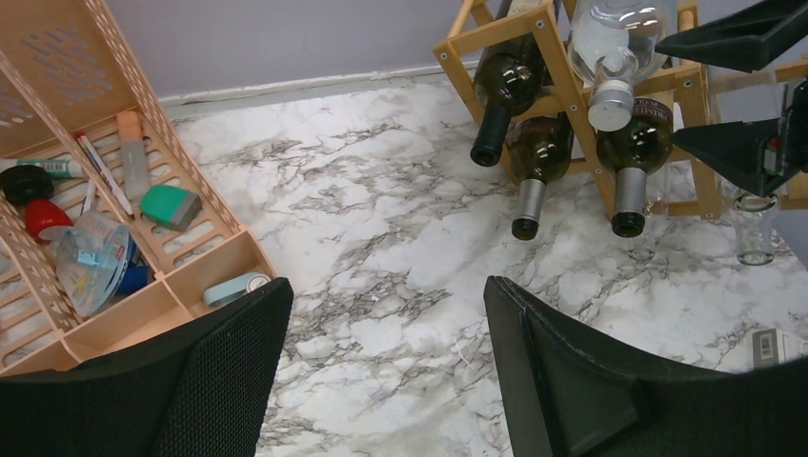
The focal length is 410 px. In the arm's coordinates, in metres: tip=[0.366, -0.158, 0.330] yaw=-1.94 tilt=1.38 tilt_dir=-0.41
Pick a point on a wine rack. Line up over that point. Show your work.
Wine rack: pixel (682, 78)
Spot straight below the gripper: (338, 399)
Offset right in the picture ≈ 0.287 m
Offset up in the picture ≈ 0.256 m
Picture right, in the arm's axes = (cos(yaw), sin(yaw)) = (cos(-1.94), sin(-1.94)) = (-0.361, -0.933)
Picture up, in the arm's axes = (-sin(yaw), cos(yaw)) = (0.933, -0.361)
Move = offset right × picture right + offset up × picture up = 0.287 × (-0.361, -0.933) + 0.256 × (0.933, -0.361) = (0.135, -0.360) m
Goal = tip + move = (0.366, -0.158) + (0.135, -0.360) = (0.501, -0.518) m
Length of the move = √(0.135² + (-0.360)²) = 0.384 m
Lined up to begin with (within 0.02 m)? 0.384 ≥ 0.02, so no
